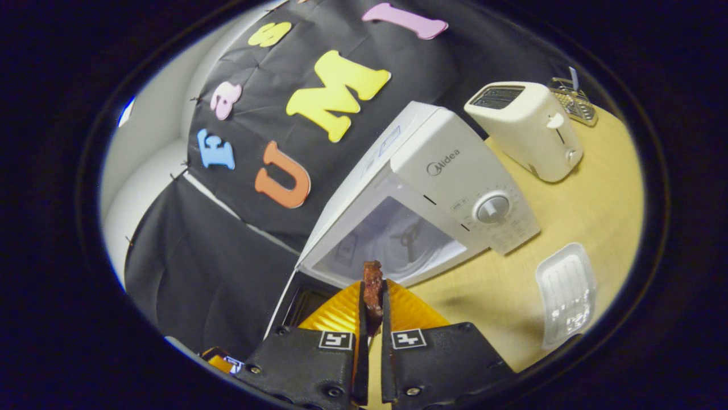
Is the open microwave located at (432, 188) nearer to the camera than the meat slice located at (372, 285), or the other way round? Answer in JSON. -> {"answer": "meat slice"}
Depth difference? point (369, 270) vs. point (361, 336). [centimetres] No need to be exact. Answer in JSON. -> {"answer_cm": 7}
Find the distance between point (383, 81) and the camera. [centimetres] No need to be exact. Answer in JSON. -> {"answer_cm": 47}
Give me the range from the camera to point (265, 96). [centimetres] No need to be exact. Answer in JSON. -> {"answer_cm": 54}
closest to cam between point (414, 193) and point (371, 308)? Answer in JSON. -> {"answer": "point (371, 308)"}
